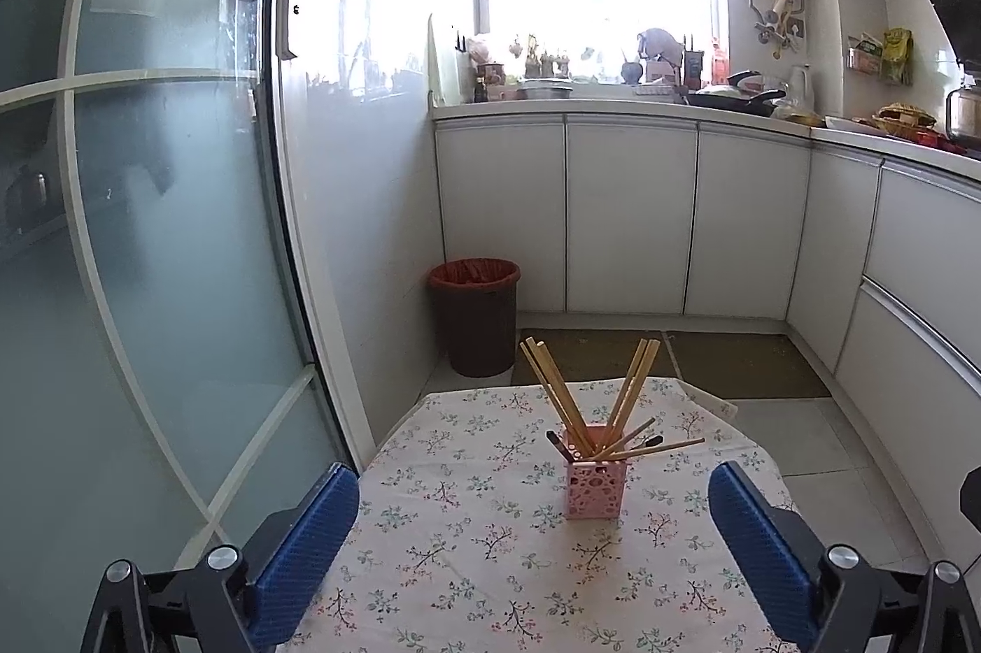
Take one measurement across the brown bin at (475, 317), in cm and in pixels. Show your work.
True size ~ 37.6 cm
Edges: (472, 258), (472, 377)
Apparent size = 377 - 258 = 119 px
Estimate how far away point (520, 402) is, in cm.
72.7
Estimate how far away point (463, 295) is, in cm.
114.4
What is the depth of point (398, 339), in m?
1.052
